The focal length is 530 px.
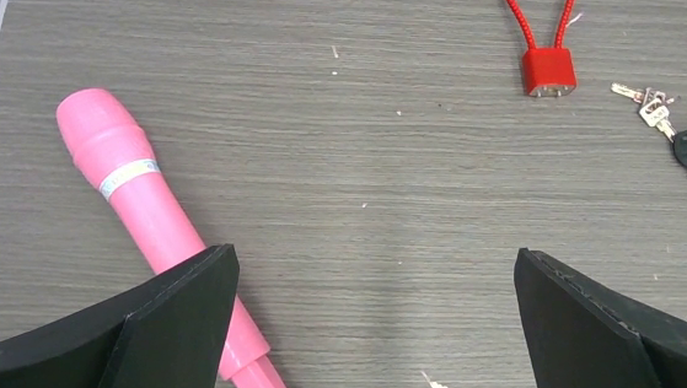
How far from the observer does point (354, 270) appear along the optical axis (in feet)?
1.15

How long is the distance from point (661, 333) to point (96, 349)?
8.7 cm

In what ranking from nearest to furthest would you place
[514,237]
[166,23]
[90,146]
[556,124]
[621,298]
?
[621,298] → [90,146] → [514,237] → [556,124] → [166,23]

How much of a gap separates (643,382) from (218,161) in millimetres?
328

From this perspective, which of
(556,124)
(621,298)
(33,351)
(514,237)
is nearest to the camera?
(33,351)

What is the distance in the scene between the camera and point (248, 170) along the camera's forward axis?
1.213 feet

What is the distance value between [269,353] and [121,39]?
0.819 feet

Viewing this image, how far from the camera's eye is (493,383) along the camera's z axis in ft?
1.08

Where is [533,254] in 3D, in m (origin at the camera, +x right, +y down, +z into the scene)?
(0.050, 0.016, 0.135)

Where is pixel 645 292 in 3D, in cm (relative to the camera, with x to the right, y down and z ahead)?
(20.4, 6.7, 34.1)

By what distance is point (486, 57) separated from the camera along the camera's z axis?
39.2cm

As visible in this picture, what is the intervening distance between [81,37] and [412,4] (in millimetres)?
245

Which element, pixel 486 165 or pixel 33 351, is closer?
pixel 33 351

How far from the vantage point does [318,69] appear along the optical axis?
39.1cm

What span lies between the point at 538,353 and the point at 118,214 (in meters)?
0.28

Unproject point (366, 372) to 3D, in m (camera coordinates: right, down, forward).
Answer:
(0.015, 0.112, 0.332)

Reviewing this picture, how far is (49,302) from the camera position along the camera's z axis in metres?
0.35

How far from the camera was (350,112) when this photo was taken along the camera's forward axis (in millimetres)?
381

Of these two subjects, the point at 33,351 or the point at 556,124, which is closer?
the point at 33,351

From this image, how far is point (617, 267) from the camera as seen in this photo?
34.7cm

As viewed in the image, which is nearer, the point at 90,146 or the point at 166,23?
the point at 90,146

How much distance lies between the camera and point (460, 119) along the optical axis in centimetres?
37.8

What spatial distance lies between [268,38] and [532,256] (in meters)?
0.31
